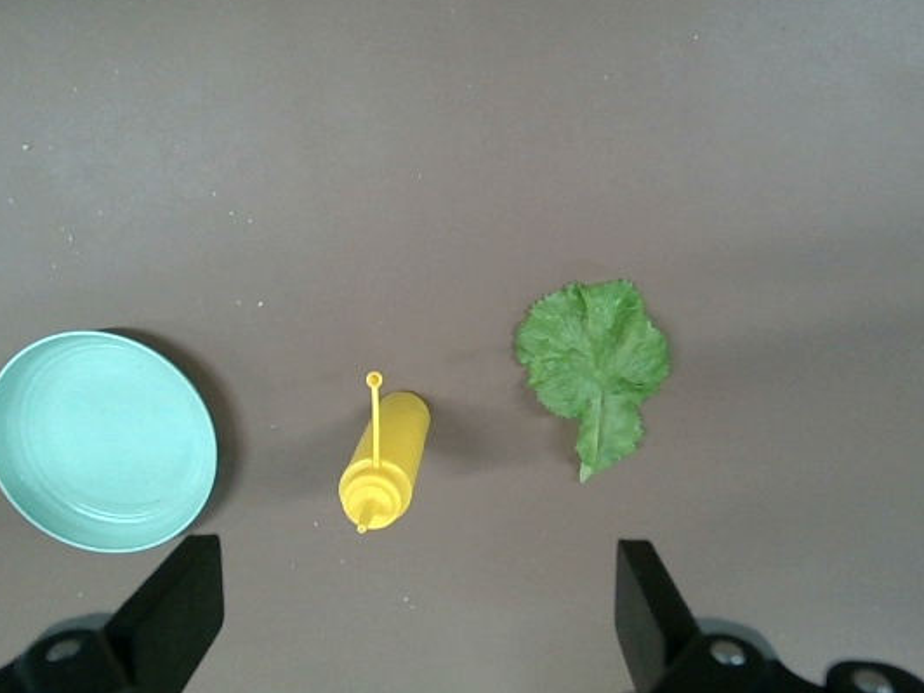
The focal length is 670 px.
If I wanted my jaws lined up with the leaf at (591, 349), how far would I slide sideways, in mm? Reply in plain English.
That's 113 millimeters to the right.
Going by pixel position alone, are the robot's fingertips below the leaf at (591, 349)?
Yes.
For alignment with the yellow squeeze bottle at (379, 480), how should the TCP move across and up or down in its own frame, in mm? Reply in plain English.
Move the gripper 27 millimeters to the left and 27 millimeters down.
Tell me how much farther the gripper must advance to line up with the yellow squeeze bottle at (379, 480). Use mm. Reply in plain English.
It's 122 millimeters.
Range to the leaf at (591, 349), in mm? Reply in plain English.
I'd say 544 millimeters.
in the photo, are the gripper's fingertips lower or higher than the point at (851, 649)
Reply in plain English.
The gripper's fingertips are higher in the photo.
